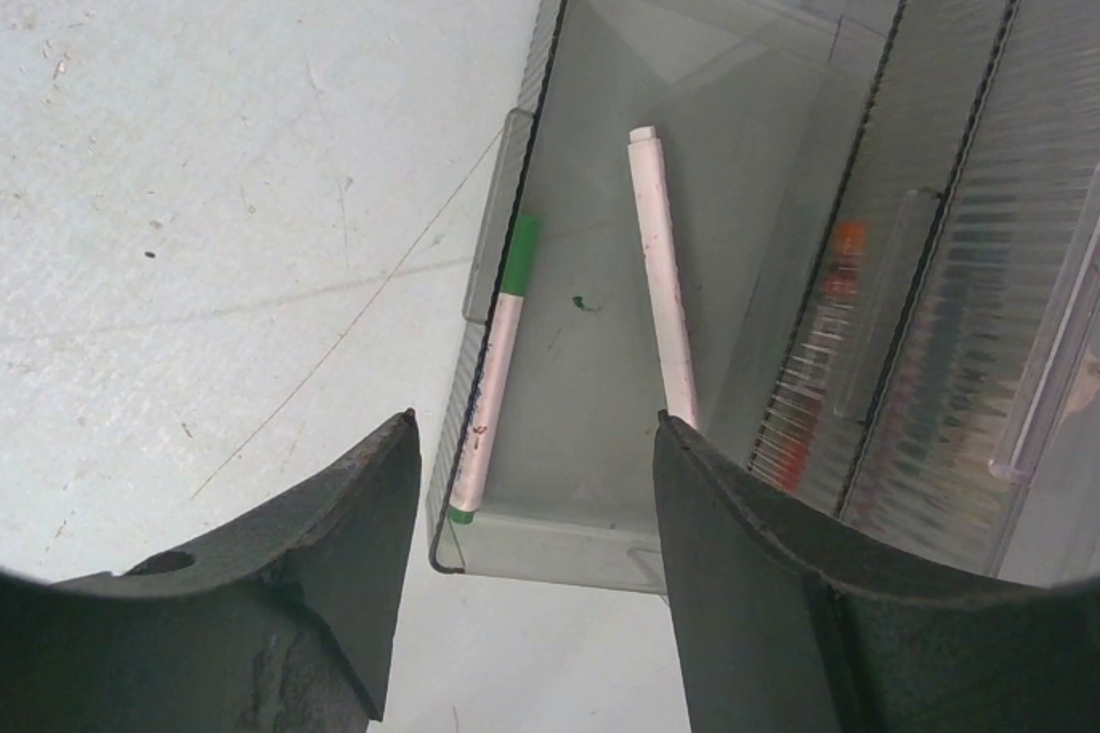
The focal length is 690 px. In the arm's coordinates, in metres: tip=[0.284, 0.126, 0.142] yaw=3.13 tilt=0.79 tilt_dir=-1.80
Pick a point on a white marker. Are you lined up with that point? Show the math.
White marker: at (659, 284)
Where the gripper would land if lowered straight down: (475, 359)
Error right in the picture ≈ 0.075 m
Error up in the picture ≈ 0.026 m
Picture right, in the arm's axes = (cos(yaw), sin(yaw)) = (cos(3.13), sin(3.13)) = (-1.000, 0.012)
Picture up, in the arm's axes = (-sin(yaw), cos(yaw)) = (-0.012, -1.000)
Move = error right · picture right + error up · picture up = 0.075 · (-1.000, 0.012) + 0.026 · (-0.012, -1.000) = (-0.075, -0.025) m
Goal = tip + move = (0.284, 0.126) + (-0.075, -0.025) = (0.209, 0.101) m
Distance to move = √((-0.075)² + (-0.025)²) = 0.079 m
Lined up (within 0.02 m)? 0.079 ≥ 0.02, so no
